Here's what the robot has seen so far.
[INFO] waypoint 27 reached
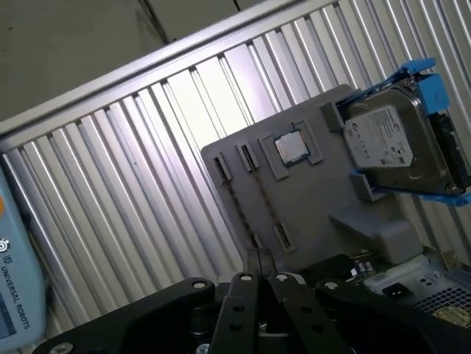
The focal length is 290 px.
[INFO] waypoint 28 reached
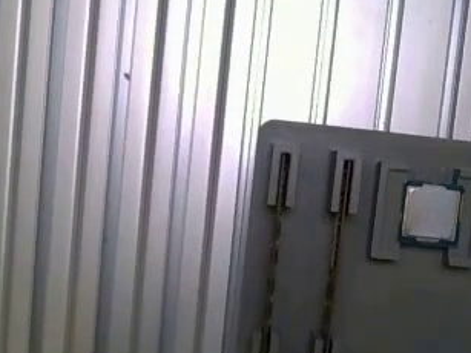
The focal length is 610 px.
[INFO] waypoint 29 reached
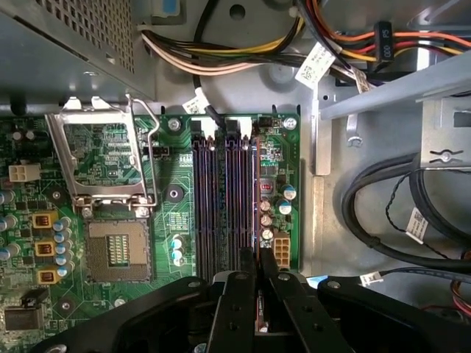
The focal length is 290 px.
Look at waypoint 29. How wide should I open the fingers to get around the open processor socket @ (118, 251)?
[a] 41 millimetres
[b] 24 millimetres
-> [a] 41 millimetres
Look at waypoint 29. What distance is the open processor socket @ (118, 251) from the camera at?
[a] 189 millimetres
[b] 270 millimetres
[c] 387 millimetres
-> [a] 189 millimetres
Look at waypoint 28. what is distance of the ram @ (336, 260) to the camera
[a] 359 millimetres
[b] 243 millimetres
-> [a] 359 millimetres
